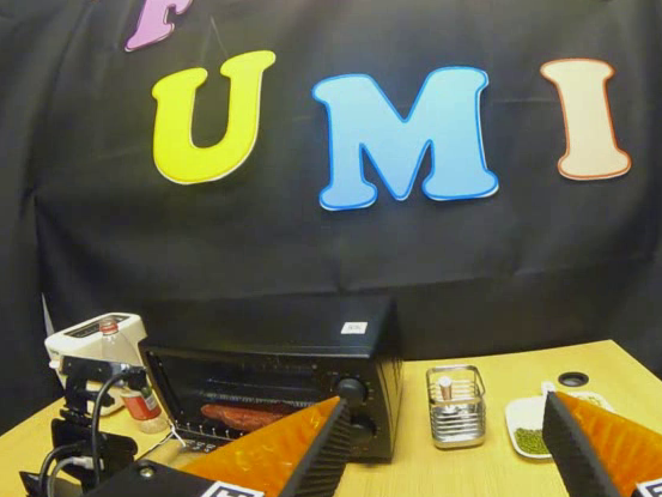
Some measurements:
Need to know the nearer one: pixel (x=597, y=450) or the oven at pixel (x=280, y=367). pixel (x=597, y=450)
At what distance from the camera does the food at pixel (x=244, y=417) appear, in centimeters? 45.1 cm
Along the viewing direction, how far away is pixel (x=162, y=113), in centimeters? 82.1 cm
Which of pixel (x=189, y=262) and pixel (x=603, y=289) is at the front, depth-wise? pixel (x=603, y=289)
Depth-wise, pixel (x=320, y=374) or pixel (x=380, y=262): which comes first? pixel (x=320, y=374)
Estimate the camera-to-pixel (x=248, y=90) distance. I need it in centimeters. 76.4 cm
